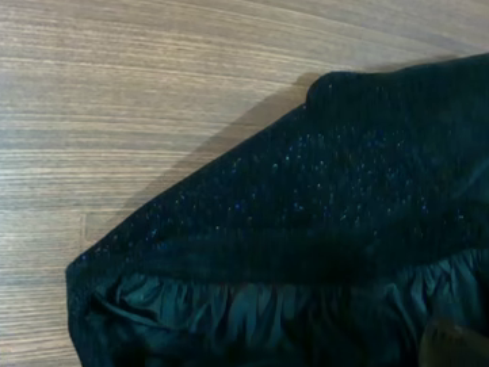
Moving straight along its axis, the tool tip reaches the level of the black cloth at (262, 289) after 7.1in.
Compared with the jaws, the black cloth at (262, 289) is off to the right.
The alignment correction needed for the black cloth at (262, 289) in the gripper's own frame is 1.5in right and 5.4in down.
